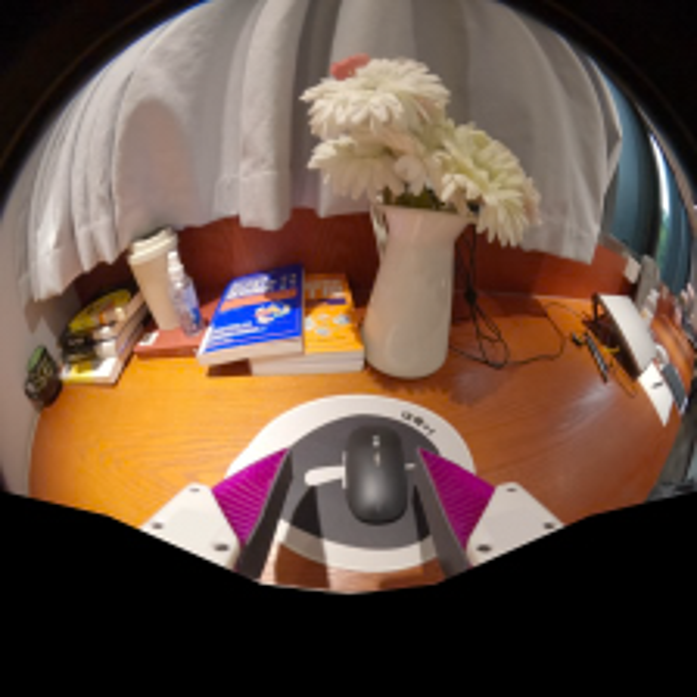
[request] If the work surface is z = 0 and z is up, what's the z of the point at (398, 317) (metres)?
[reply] 0.084 metres
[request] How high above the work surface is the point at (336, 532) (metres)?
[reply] 0.000 metres
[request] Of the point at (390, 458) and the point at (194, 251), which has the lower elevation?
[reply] The point at (390, 458)
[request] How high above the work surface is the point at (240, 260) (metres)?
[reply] 0.082 metres
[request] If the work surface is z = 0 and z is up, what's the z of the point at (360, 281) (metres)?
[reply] 0.019 metres
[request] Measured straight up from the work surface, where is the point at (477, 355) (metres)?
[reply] 0.000 metres
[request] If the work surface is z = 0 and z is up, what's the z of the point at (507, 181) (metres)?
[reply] 0.265 metres
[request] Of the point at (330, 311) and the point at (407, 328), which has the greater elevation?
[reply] The point at (407, 328)
